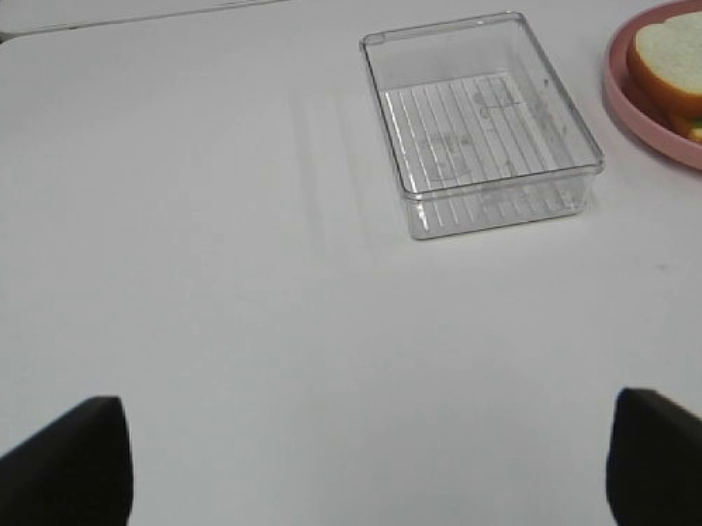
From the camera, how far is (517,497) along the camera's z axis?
1.173ft

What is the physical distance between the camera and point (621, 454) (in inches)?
4.54

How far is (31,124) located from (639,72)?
0.49m

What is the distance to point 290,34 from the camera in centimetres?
65.6

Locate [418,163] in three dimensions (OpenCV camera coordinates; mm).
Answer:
(52, -76, 528)

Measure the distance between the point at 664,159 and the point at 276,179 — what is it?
28.9 cm

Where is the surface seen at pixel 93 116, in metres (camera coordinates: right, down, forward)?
(-0.218, -0.125, 0.598)

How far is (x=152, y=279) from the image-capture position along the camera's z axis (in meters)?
0.47

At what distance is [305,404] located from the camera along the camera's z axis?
1.322 feet

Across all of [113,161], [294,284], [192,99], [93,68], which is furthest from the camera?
[93,68]

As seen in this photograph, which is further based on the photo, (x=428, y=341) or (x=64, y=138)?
(x=64, y=138)

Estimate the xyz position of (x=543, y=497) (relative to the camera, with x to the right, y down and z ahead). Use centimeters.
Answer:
(9.9, 12.0, 35.6)

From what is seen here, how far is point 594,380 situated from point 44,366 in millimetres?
331

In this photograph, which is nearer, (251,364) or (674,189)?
(251,364)

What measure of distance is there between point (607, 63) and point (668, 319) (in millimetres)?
230

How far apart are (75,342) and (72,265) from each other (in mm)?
68

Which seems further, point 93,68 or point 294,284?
point 93,68

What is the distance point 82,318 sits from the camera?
1.501 ft

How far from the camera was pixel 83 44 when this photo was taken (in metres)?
0.67

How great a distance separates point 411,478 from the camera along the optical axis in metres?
0.37

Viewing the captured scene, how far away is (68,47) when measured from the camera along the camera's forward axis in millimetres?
672

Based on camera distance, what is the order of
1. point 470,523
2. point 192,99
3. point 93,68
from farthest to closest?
point 93,68 > point 192,99 > point 470,523

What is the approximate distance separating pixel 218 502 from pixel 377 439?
0.09m
